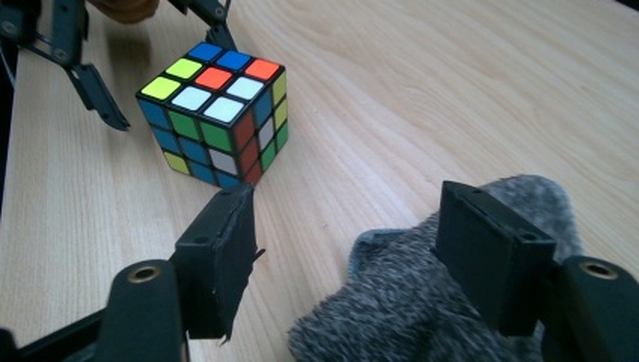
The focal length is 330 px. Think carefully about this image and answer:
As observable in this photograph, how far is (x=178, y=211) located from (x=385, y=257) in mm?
117

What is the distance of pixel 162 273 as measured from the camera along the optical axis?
0.061 m

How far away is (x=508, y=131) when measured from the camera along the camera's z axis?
9.36 inches

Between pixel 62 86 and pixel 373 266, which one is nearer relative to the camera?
pixel 373 266

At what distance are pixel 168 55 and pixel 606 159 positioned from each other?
1.131 ft

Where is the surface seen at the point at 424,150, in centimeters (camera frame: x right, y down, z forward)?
(7.2, -2.1, 22.3)

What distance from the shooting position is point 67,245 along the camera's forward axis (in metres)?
0.171

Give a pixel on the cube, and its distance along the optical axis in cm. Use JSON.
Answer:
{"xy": [219, 113], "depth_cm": 15.5}

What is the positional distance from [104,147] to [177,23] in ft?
0.531

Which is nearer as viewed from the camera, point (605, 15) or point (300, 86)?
point (300, 86)

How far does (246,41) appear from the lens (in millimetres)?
296

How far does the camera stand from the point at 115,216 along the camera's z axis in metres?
0.182

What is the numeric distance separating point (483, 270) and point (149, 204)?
0.577 ft

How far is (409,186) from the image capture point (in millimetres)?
204

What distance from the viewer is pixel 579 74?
28.7cm

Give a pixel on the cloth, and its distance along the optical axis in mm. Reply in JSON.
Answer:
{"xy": [406, 300], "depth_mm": 131}

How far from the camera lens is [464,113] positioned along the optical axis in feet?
0.814

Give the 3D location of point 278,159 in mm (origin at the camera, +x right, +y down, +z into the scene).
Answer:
(-26, -14, 212)

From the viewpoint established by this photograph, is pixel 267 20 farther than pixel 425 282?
Yes
